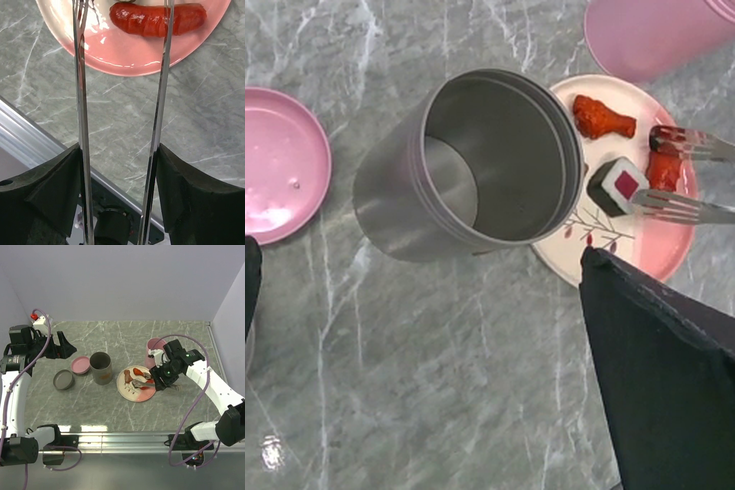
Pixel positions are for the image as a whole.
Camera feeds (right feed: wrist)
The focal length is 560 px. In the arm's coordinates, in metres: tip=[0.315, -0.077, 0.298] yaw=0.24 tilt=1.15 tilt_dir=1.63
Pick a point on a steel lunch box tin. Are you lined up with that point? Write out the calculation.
Steel lunch box tin: at (479, 165)
Spot straight below the gripper: (289, 299)
Gap right in the image ≈ 0.137 m
Gap up in the image ≈ 0.109 m
Image right, in the arm's axes = (cos(yaw), sin(yaw)) = (cos(0.24), sin(0.24)) = (0.971, 0.238)
Image up, in the arm's axes = (-sin(yaw), cos(yaw)) = (-0.238, 0.971)
Move = gap right × image right + gap up × image up = 0.137 × (0.971, 0.238) + 0.109 × (-0.238, 0.971) = (0.107, 0.138) m
Target = tip + move = (0.315, -0.077) + (0.107, 0.138) = (0.422, 0.061) m
Distance to move = √(0.107² + 0.138²) = 0.175 m
Lined up (within 0.02 m)? 0.175 ≥ 0.02, so no
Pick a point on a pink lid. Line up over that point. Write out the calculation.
Pink lid: at (247, 164)
Spot straight below the gripper: (289, 299)
Gap right in the image ≈ -0.039 m
Gap up in the image ≈ 0.095 m
Image right, in the arm's axes = (cos(yaw), sin(yaw)) = (cos(0.24), sin(0.24)) = (0.971, 0.238)
Image up, in the arm's axes = (-sin(yaw), cos(yaw)) = (-0.238, 0.971)
Move = gap right × image right + gap up × image up = -0.039 × (0.971, 0.238) + 0.095 × (-0.238, 0.971) = (-0.060, 0.083) m
Target = tip + move = (0.315, -0.077) + (-0.060, 0.083) = (0.255, 0.006) m
Distance to move = √((-0.060)² + 0.083²) = 0.102 m
Lined up before the move (within 0.02 m)? 0.102 ≥ 0.02, so no
